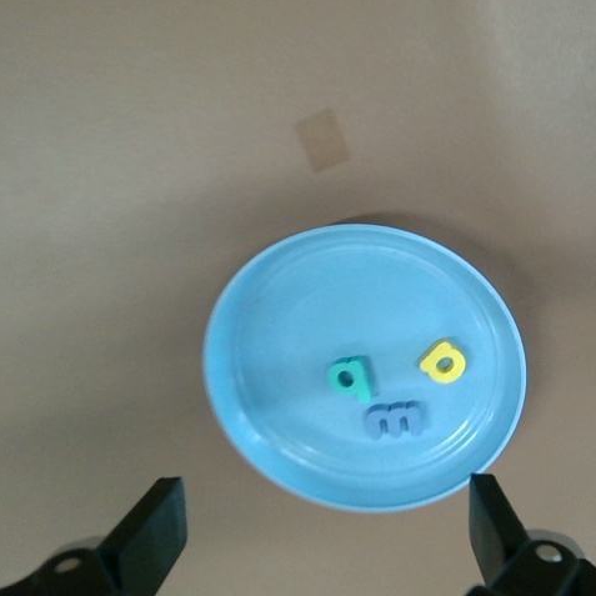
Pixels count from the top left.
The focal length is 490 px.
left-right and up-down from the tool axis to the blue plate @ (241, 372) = left 3 inches, up 0 inches
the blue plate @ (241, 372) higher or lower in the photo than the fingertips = higher
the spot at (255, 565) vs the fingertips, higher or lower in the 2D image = lower
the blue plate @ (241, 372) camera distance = 13 inches
